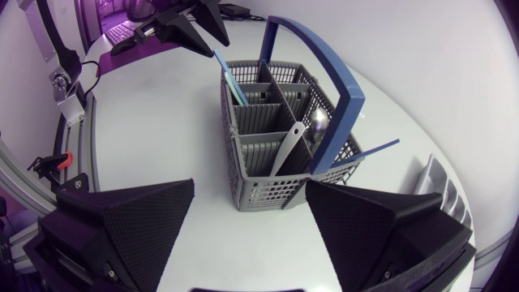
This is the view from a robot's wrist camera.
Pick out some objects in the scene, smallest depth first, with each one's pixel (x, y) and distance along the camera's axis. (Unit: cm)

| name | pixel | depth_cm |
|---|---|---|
| white plastic utensil | [297, 130] | 20.3 |
| metal spoon | [319, 120] | 20.5 |
| gray cutlery basket | [279, 95] | 25.4 |
| keyboard | [123, 31] | 71.1 |

